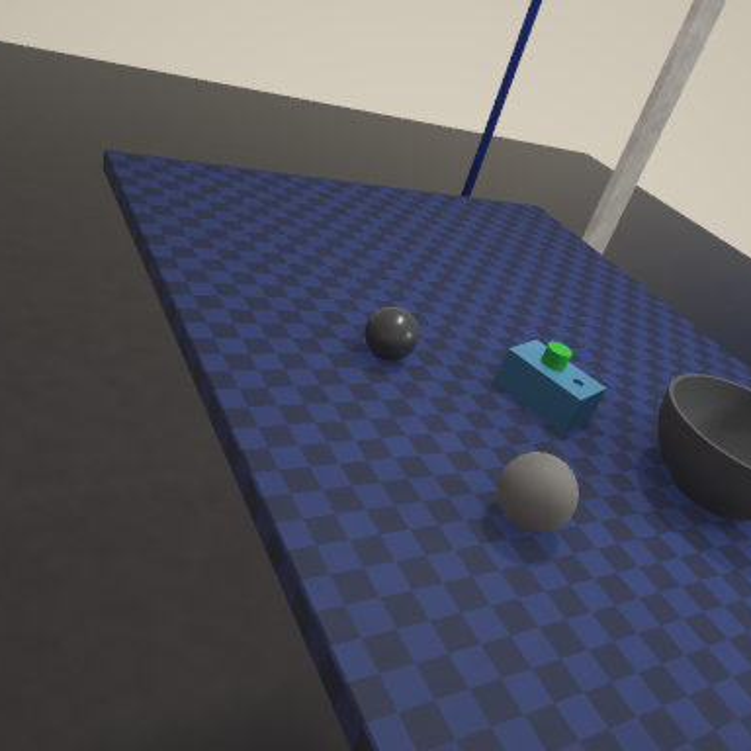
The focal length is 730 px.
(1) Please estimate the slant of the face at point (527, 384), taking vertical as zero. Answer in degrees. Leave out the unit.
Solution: 0
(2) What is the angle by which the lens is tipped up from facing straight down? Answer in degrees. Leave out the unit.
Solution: 58
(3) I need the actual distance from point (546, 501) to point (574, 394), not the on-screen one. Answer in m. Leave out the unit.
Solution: 0.20
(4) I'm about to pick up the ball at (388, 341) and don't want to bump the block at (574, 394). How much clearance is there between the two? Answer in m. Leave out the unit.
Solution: 0.10
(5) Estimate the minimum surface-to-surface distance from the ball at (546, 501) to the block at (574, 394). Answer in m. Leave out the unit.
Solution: 0.13
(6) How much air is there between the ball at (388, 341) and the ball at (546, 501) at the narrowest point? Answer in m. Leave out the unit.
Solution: 0.18
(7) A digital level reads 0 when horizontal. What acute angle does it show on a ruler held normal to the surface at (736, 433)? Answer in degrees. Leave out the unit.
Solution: 29
